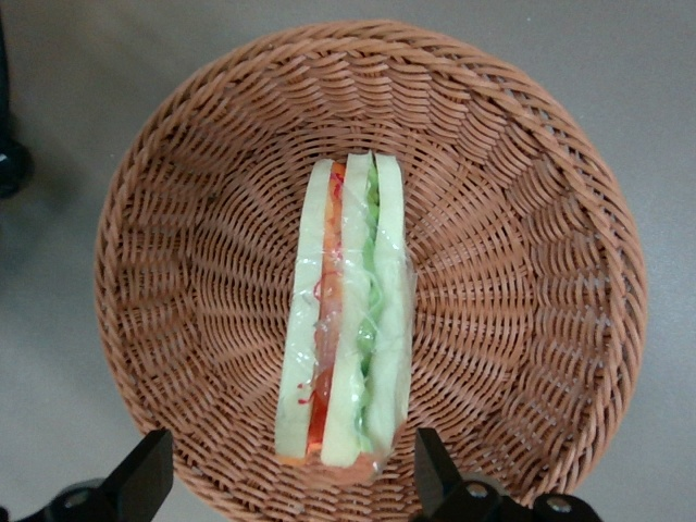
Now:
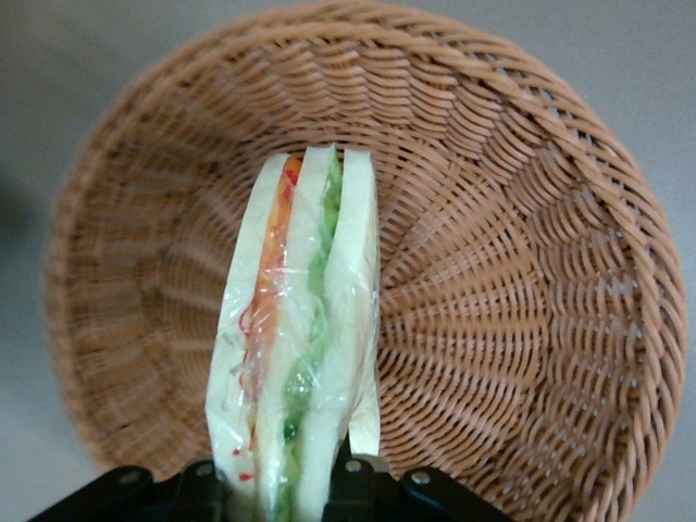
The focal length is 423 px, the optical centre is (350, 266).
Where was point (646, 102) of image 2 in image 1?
[633, 125]
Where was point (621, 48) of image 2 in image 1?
[615, 76]
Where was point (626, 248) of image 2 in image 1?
[602, 249]
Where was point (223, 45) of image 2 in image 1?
[272, 49]
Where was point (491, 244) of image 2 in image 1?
[489, 239]
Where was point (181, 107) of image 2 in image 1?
[229, 99]
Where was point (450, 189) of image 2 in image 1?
[457, 189]
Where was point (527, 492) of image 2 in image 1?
[504, 456]
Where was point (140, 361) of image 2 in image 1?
[171, 321]
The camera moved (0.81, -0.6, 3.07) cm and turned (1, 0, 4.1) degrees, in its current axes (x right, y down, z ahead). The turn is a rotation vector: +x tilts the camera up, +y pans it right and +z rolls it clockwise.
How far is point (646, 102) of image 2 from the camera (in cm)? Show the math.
Same point in image 1: (633, 125)
Lens distortion: small
Corrected for the turn = (633, 125) rotated by (-1, 0, -4.1) degrees = (621, 113)
Parallax in x = 621 - 646 = -25 px
Pixels from centre = 621 - 350 = 271 px
Depth = (focal length * move right - pixels from centre * move ahead) / parallax = (423 * 0.81 - 271 * 3.07) / (-25) = (342.63 - 831.97) / (-25) = -489.34 / (-25) = 19.6 cm
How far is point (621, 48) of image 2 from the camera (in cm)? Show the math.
Same point in image 1: (615, 76)
Lens distortion: small
Corrected for the turn = (615, 76) rotated by (-1, 0, -4.1) degrees = (599, 67)
Parallax in x = 599 - 621 = -22 px
Pixels from centre = 599 - 350 = 249 px
Depth = (focal length * move right - pixels from centre * move ahead) / parallax = (423 * 0.81 - 249 * 3.07) / (-22) = (342.63 - 764.43) / (-22) = -421.8 / (-22) = 19.2 cm
